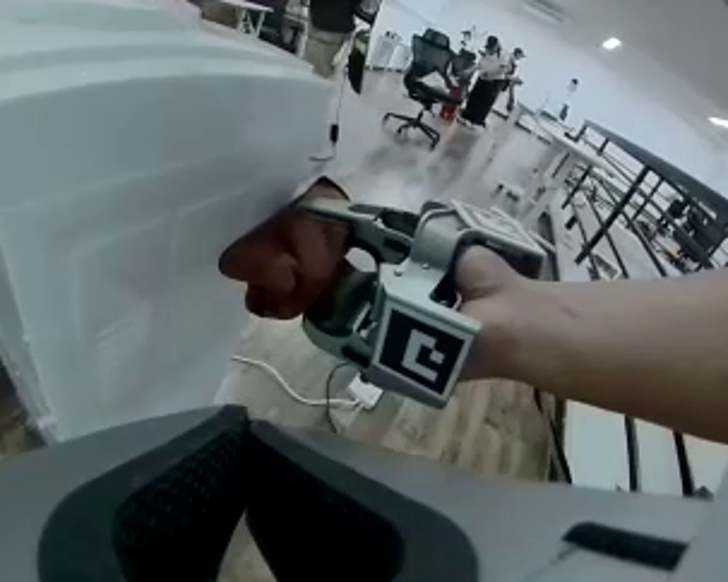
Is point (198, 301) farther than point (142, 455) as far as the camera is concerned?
Yes

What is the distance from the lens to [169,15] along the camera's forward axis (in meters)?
0.169

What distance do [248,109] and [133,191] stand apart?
9.8cm

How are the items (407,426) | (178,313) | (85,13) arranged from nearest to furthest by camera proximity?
(85,13) < (178,313) < (407,426)

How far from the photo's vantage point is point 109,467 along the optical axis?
0.204 feet

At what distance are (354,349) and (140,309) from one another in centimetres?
16.1

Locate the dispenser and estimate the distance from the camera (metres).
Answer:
(109, 227), 0.164 metres

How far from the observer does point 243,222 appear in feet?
0.970

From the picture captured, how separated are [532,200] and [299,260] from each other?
148.71 inches

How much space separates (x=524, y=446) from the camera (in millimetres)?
1302

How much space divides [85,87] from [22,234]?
7.5 centimetres

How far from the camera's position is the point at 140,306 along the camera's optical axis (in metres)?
0.234

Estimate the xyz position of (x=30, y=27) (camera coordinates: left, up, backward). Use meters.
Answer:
(0.158, 0.135, -0.101)

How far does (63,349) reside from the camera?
18.2 centimetres

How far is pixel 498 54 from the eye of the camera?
4033 mm

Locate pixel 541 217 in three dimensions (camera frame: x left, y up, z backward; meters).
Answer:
(-1.700, 0.649, -3.453)

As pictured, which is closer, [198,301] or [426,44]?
[198,301]

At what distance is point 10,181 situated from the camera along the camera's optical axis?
96mm
